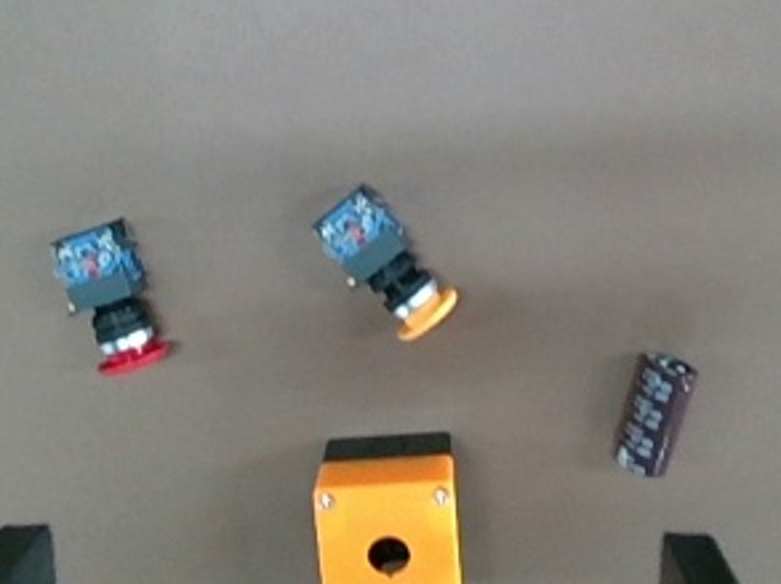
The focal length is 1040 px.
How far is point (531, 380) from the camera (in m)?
0.575
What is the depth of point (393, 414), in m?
0.579
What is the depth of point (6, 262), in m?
0.563
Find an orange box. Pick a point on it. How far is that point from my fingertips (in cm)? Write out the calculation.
Where the fingertips would meet: at (367, 558), depth: about 16.4 cm
Orange box: at (385, 500), depth: about 52.5 cm
Forward = object depth - fingertip depth = 52.5 - 16.4 = 36.1 cm
Right of the fingertips: about -1.5 cm
Down from the fingertips: about 10.2 cm
Total distance = sqrt(forward^2 + right^2 + down^2) = sqrt(36.1^2 + (-1.5)^2 + 10.2^2) = 37.5 cm
